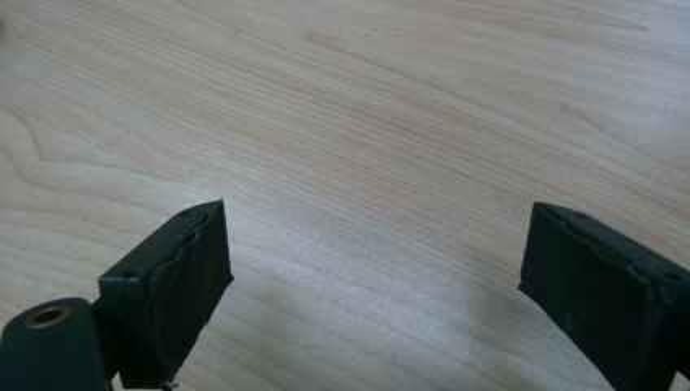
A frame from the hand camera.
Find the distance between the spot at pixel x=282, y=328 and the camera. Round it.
about 11 cm

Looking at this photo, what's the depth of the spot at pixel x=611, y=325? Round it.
about 7 cm

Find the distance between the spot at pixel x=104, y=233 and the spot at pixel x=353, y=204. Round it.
about 9 cm

